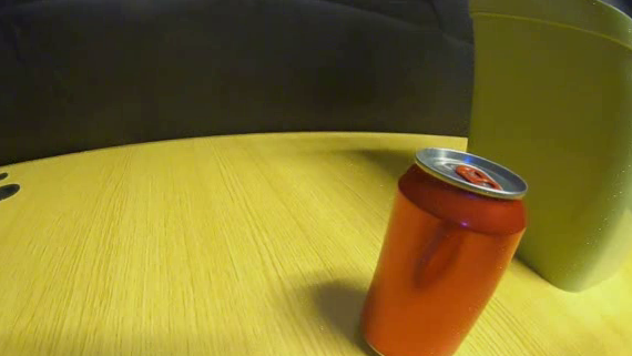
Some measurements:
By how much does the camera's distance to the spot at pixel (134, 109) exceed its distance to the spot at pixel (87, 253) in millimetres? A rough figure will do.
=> 215 millimeters
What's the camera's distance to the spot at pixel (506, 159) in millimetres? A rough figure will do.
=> 318 millimeters
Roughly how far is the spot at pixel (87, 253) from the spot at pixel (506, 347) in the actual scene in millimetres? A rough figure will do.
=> 317 millimeters
